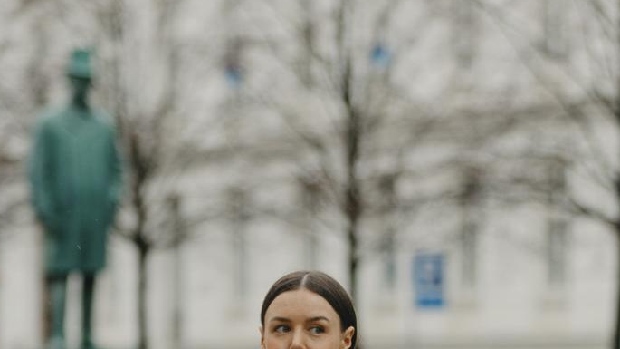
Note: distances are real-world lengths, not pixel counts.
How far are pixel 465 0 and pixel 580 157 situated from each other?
219cm

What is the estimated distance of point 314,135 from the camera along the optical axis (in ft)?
76.3

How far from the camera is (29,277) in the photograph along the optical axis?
4169 cm

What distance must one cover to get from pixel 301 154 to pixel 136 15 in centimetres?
588

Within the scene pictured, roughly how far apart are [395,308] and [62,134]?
19.7m

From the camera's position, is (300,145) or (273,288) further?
(300,145)

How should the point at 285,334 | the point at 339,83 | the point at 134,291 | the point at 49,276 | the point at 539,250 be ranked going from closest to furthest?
the point at 285,334 → the point at 49,276 → the point at 339,83 → the point at 539,250 → the point at 134,291

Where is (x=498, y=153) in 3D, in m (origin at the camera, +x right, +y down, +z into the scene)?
(2.16, -0.24, 21.21)

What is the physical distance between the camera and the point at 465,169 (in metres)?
21.7

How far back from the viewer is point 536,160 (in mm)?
20598

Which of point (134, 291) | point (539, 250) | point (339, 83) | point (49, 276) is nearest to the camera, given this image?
point (49, 276)

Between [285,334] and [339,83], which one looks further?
[339,83]

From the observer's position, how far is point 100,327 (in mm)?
40041

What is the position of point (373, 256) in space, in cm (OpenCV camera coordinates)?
(89, 114, 2587)

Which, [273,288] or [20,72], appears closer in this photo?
[273,288]

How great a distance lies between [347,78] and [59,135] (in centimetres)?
624

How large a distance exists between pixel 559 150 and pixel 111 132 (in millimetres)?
6302

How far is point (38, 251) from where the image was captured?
1625 inches

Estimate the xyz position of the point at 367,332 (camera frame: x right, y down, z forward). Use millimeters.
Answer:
(1058, 2922, 34384)

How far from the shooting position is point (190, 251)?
36818mm

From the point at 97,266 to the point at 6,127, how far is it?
9514 mm

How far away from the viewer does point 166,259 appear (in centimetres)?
3770

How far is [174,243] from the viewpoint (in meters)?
25.1
